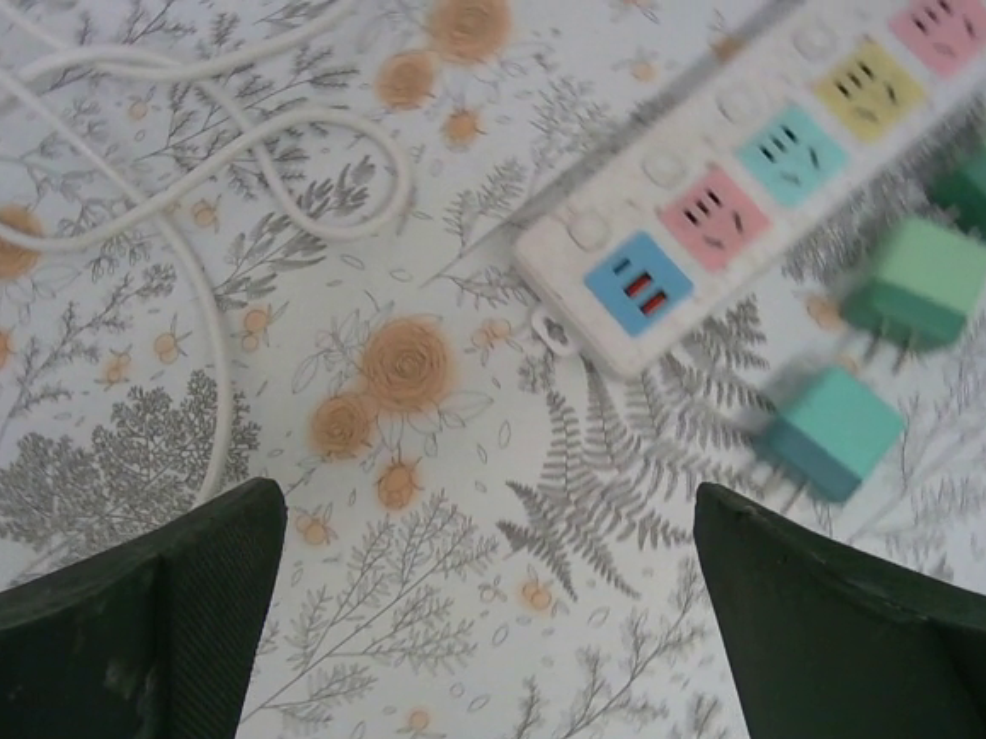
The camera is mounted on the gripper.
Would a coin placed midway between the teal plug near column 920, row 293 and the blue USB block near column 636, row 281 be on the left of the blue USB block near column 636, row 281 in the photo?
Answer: no
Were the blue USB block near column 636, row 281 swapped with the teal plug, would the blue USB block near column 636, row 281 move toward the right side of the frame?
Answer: yes
